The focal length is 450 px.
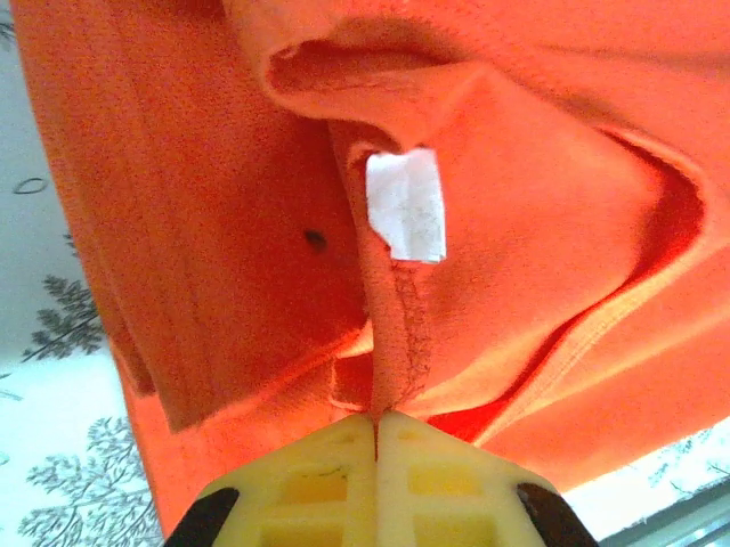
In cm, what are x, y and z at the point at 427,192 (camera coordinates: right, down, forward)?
(1.2, -1.7, 9.4)

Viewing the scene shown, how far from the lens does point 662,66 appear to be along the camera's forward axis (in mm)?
128

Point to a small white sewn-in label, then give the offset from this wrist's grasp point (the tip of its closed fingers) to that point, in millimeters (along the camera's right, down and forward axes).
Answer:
(405, 205), offset (6, -49, 1)

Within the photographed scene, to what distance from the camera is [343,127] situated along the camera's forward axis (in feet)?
0.311

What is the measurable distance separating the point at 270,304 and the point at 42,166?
0.199 feet

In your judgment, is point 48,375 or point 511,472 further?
point 48,375

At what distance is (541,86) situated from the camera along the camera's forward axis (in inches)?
4.45

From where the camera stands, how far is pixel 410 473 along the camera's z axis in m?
0.069

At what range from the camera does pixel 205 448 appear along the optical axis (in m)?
0.122

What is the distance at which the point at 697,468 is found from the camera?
26.2 centimetres

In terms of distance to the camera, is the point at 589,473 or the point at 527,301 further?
the point at 589,473

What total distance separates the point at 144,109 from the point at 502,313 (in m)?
0.091

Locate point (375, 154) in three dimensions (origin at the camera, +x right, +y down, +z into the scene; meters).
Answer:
(0.001, -0.025, 0.094)

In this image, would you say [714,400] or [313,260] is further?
[714,400]

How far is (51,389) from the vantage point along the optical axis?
113mm

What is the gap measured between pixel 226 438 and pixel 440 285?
0.239ft

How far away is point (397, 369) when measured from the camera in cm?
9.4

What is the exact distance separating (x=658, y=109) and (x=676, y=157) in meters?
0.019
